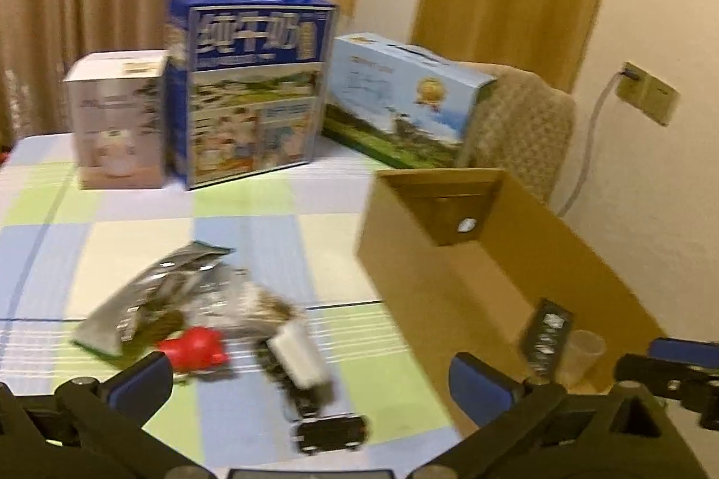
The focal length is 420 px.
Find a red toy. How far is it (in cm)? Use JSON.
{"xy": [196, 351], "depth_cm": 37.2}
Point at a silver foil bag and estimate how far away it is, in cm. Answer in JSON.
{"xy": [153, 291], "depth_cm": 40.4}
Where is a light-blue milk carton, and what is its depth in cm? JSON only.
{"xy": [403, 105], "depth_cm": 68.2}
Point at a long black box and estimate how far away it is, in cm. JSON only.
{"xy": [547, 331], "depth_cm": 38.1}
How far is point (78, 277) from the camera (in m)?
0.458
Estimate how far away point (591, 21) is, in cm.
77.3
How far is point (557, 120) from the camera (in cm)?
89.5
